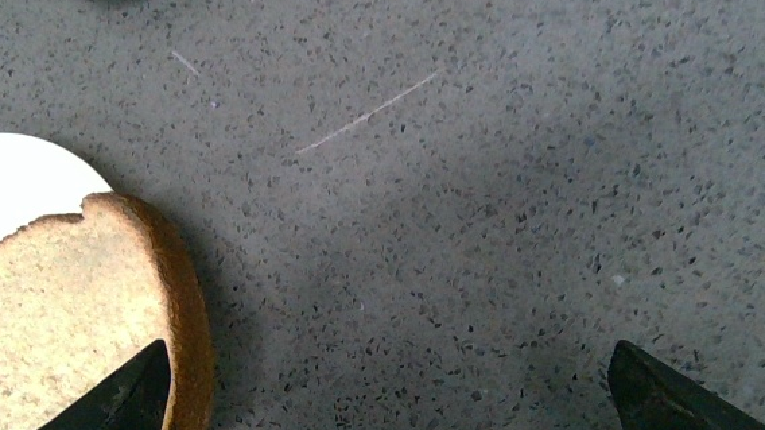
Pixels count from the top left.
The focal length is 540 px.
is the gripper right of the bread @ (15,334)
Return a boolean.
True

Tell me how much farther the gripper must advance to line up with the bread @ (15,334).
Approximately 6.0 centimeters.

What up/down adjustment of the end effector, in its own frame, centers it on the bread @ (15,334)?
Down 4.8 centimeters.

